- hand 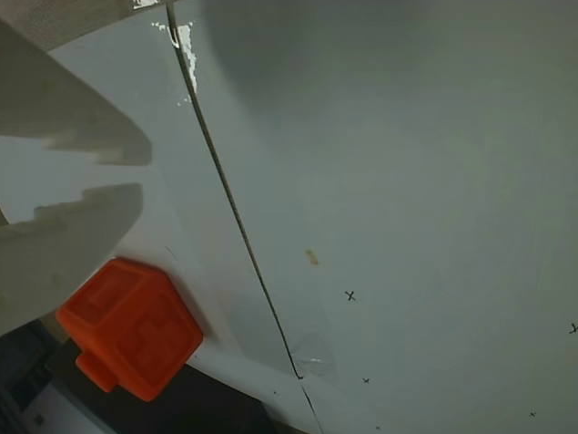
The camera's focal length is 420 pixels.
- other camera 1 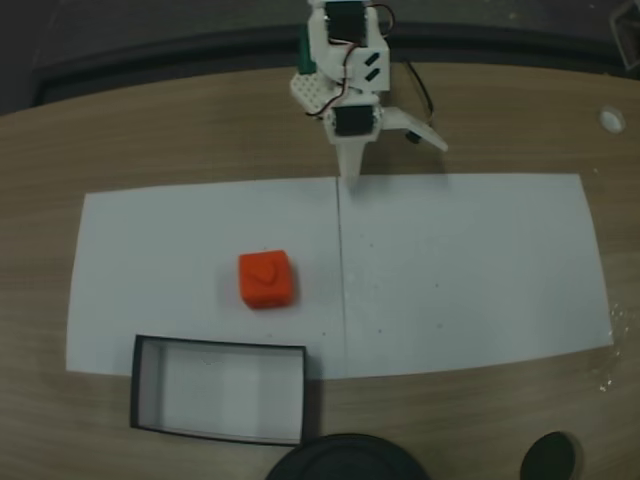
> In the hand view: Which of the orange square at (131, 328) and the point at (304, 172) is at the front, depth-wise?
the point at (304, 172)
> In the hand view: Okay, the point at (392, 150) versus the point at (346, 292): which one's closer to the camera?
the point at (392, 150)
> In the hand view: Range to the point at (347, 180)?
8.4 centimetres
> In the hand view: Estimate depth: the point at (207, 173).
10.6 centimetres
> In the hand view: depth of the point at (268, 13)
6.9 centimetres
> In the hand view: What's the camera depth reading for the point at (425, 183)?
7.5 centimetres
